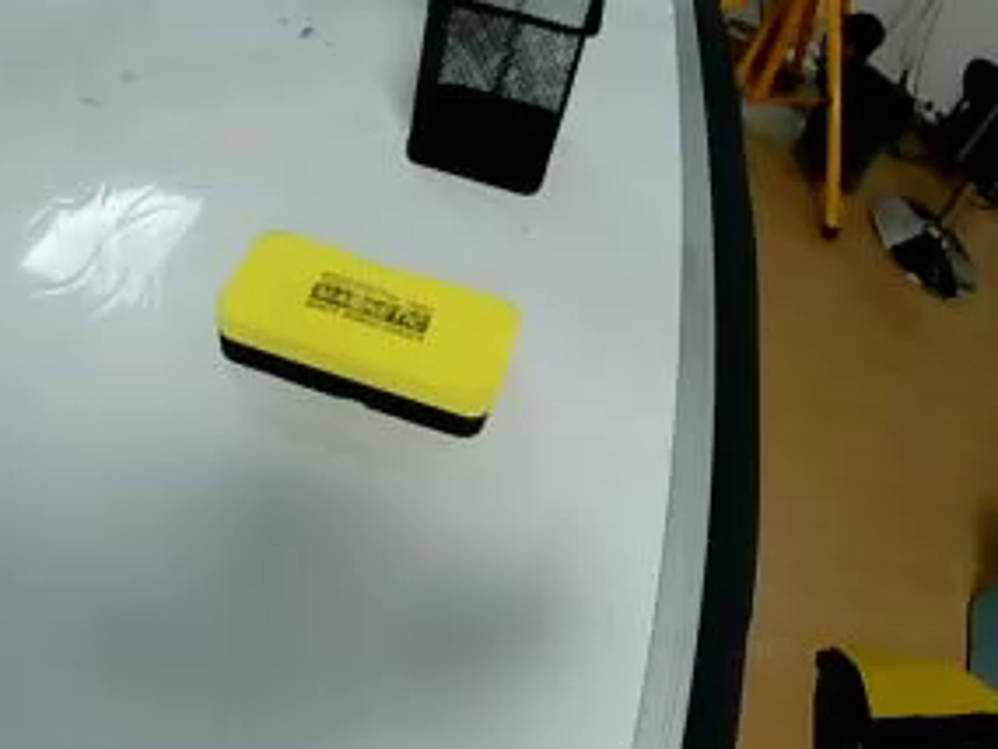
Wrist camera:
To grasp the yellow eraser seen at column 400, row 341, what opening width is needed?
5.2cm wide.

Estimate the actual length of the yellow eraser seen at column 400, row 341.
I'd put the yellow eraser seen at column 400, row 341 at 11.0cm.

